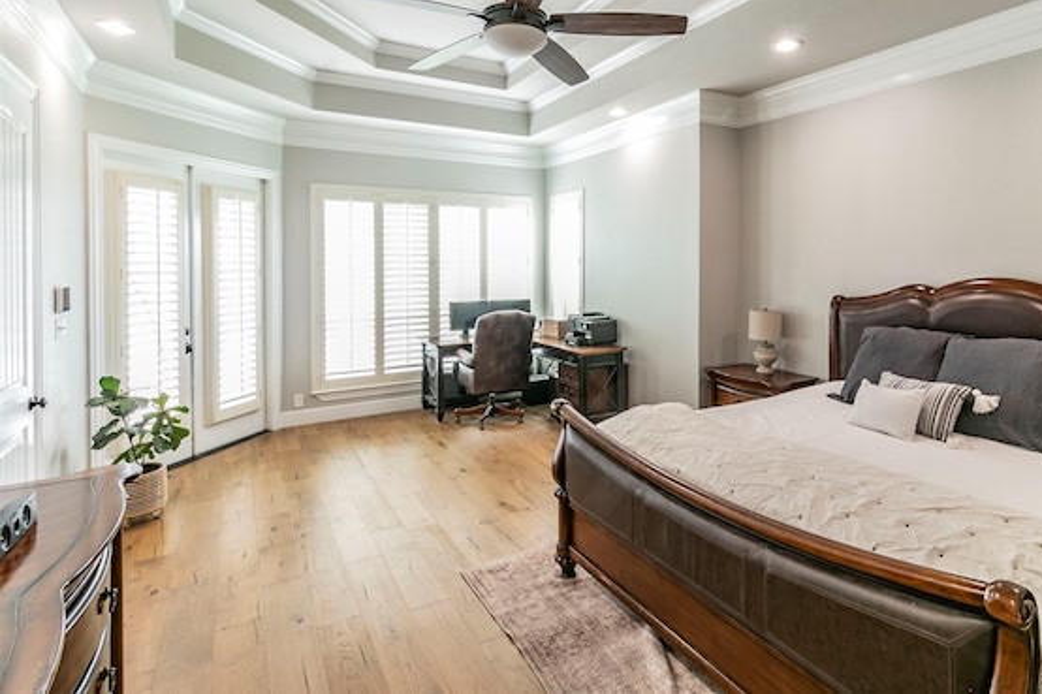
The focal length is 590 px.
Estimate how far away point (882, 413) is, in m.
2.715
